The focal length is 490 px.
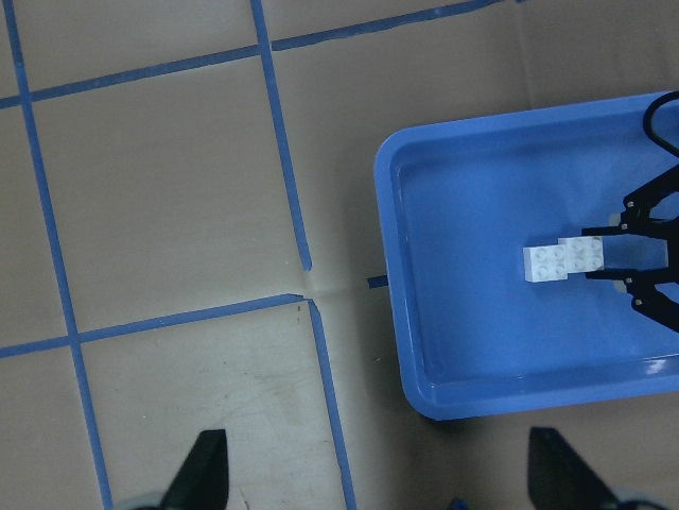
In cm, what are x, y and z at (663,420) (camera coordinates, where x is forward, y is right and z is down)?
(47.0, 30.8, 15.6)

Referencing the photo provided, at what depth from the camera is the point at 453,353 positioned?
47.5 cm

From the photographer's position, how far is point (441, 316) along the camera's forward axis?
1.554 ft

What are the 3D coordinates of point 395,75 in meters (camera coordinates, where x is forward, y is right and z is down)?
(0.468, 0.050, -0.172)

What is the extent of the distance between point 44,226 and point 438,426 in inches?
17.04

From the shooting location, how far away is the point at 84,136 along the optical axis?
47.9 centimetres

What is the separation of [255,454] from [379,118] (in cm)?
34.8

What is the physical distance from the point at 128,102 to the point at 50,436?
340mm

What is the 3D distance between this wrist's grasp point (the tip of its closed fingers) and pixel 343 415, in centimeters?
33.5

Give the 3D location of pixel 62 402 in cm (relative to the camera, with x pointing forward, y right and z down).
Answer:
(48.9, -27.9, 14.4)

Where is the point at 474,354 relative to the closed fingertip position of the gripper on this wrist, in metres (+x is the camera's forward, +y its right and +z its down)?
(0.314, 0.115, 0.036)

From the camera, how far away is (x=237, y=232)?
18.81 inches

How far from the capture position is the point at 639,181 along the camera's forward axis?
0.462m

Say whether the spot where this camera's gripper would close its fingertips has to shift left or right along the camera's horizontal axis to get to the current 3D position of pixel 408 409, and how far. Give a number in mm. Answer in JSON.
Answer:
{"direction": "right", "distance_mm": 52}

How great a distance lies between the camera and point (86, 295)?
1.589ft

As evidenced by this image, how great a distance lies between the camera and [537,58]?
1.519 ft

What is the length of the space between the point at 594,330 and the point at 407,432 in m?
0.204

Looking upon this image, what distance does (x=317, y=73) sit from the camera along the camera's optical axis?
470 mm

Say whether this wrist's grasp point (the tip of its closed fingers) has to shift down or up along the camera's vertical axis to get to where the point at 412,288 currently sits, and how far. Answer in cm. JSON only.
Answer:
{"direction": "up", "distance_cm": 2.8}

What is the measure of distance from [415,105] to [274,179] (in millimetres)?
152

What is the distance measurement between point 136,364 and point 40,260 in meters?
0.139

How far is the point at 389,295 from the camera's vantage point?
0.475m
